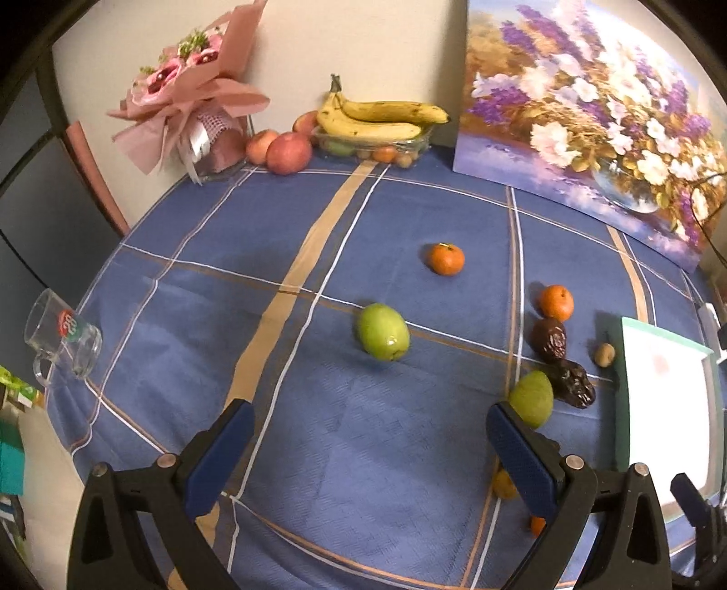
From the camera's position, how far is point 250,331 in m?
0.250

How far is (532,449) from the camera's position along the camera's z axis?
0.071 m

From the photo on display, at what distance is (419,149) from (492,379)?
0.367 meters

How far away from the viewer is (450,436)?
0.198 meters

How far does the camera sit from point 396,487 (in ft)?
0.590

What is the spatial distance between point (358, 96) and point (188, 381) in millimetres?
502

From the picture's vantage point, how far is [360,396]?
218 millimetres

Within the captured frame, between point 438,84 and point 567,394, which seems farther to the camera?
point 438,84

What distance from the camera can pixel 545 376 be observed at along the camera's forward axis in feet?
0.630

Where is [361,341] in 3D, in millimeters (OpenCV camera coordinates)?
(-6, 20, 242)

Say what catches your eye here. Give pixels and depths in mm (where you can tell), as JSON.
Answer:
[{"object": "glass mug", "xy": [61, 341]}, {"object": "pink bouquet", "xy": [191, 100]}, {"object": "flower painting", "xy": [590, 104]}, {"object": "orange", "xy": [445, 259], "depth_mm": 260}, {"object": "green fruit", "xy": [382, 332], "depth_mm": 212}, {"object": "blue checked tablecloth", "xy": [318, 408], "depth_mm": 214}]

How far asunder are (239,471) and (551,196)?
53.8 centimetres

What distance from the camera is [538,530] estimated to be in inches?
5.51

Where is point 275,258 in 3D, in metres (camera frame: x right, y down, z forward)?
(-0.104, -0.068, 0.297)

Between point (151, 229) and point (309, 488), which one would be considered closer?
point (309, 488)

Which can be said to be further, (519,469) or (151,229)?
(151,229)

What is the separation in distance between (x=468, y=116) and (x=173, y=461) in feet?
1.540

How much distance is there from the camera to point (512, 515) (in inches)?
6.22
